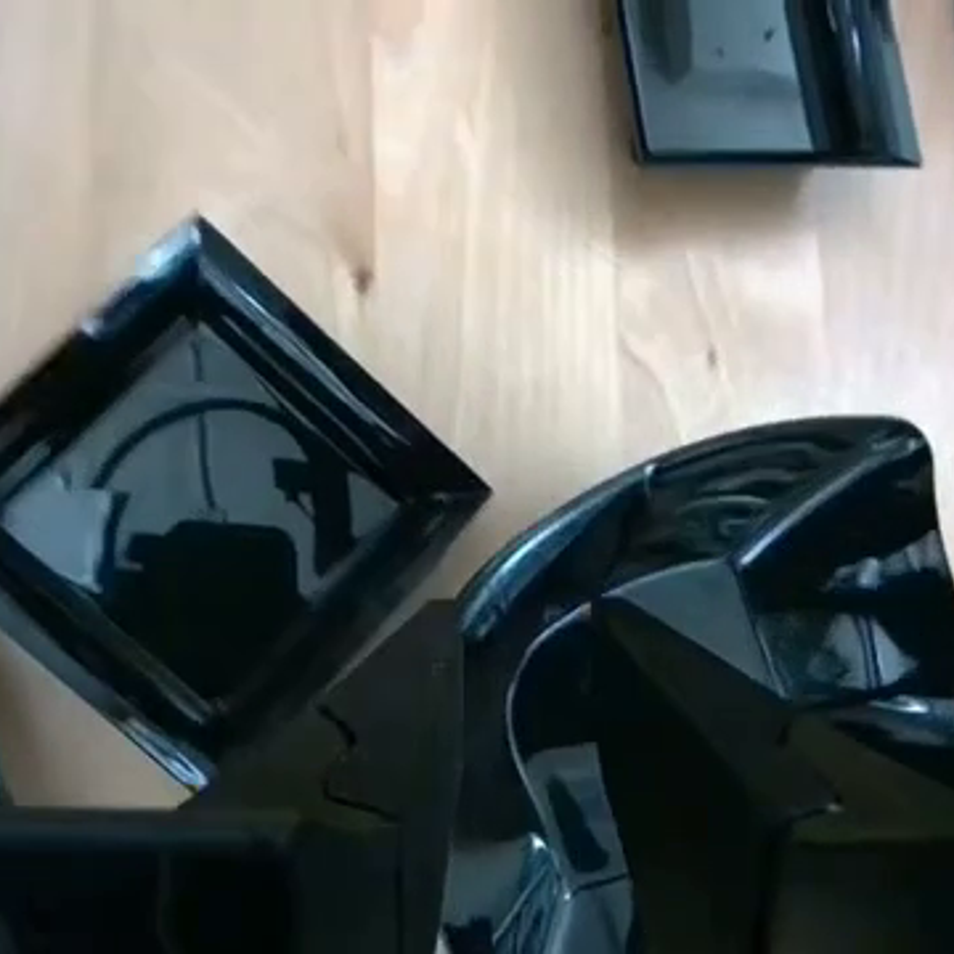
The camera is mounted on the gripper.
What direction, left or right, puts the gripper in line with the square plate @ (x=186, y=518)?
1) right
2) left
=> 2) left
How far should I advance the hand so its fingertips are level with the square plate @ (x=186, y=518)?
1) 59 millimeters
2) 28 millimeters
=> 2) 28 millimeters
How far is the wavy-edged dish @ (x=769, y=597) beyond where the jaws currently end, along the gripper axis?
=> 17 millimeters
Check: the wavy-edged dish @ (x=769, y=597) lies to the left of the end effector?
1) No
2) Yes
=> 1) No
